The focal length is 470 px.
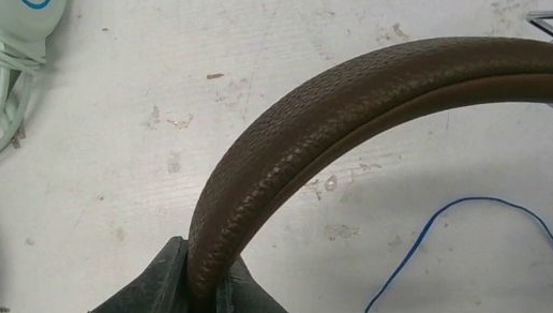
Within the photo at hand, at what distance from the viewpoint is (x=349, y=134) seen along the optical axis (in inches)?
3.79

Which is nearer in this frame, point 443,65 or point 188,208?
point 443,65

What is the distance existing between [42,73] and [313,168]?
0.332m

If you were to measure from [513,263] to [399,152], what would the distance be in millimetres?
95

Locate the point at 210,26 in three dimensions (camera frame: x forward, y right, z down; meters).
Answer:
(0.342, -0.049, -0.094)

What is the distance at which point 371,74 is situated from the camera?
99 mm

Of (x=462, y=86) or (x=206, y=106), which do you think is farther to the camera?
(x=206, y=106)

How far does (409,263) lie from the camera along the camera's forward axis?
303mm

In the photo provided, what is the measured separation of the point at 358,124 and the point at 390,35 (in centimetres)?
24.5

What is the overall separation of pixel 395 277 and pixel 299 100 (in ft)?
0.745

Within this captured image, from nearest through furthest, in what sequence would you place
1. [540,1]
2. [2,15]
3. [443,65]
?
[443,65] < [2,15] < [540,1]

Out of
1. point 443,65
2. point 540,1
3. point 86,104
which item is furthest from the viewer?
point 86,104

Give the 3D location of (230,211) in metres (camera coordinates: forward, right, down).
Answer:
(0.097, -0.010, 0.012)

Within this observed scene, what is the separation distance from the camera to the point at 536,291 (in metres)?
0.291

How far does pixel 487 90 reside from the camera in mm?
101

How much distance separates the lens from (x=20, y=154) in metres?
0.351

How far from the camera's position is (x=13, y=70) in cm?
31.7

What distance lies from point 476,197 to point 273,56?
0.528 feet

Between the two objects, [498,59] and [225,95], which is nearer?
[498,59]

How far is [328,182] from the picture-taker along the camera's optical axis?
0.316m

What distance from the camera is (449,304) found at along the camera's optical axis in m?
0.296

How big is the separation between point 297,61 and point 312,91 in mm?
229

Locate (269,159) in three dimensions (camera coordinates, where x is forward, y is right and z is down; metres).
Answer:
(0.096, -0.002, 0.001)
